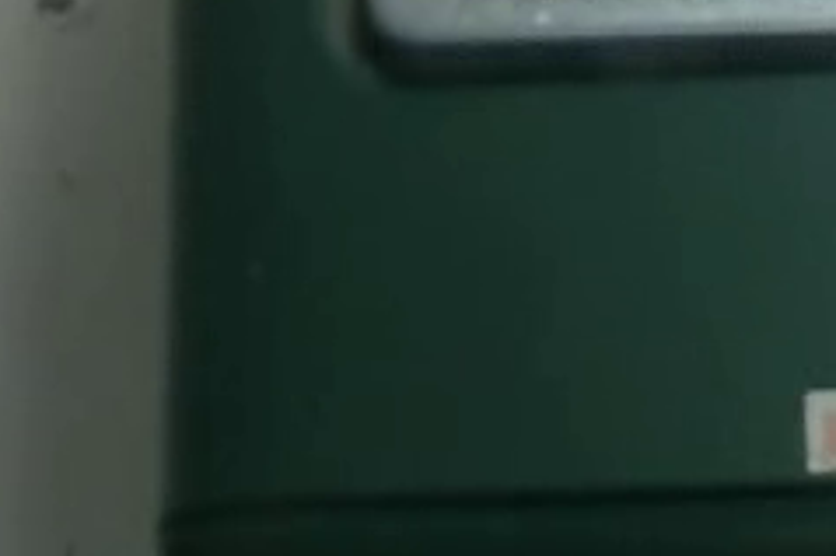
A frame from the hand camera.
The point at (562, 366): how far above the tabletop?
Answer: 0.162 m.
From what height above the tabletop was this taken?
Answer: 0.313 m.
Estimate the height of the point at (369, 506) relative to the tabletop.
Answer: 0.160 m.
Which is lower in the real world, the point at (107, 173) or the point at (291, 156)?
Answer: The point at (107, 173).
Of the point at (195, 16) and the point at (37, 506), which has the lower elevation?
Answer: The point at (37, 506).
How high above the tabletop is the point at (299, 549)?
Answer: 0.159 m.
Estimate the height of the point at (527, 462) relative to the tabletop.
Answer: 0.161 m.
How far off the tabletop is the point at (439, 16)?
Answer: 0.163 m.
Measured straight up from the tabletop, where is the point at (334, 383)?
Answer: 0.161 m.
